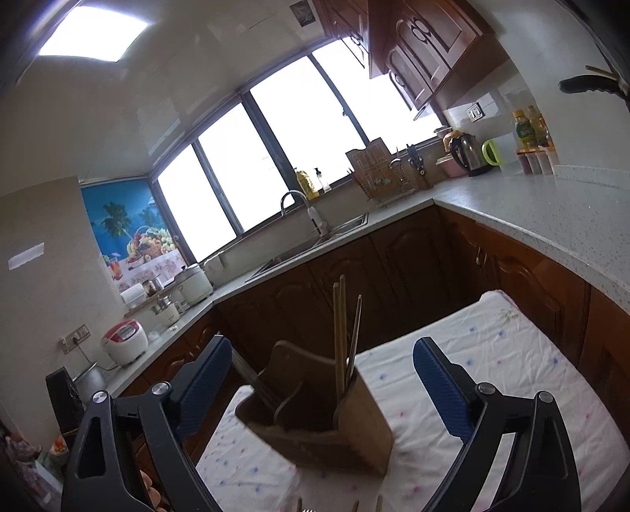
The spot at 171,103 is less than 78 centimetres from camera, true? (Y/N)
N
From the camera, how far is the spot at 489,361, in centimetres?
approx. 26.5 centimetres
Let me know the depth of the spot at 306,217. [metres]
approx. 1.724 metres
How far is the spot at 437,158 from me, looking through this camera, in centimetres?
approx. 130.6 centimetres
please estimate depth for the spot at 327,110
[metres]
approx. 1.577 metres
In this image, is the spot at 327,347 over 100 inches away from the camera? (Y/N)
N
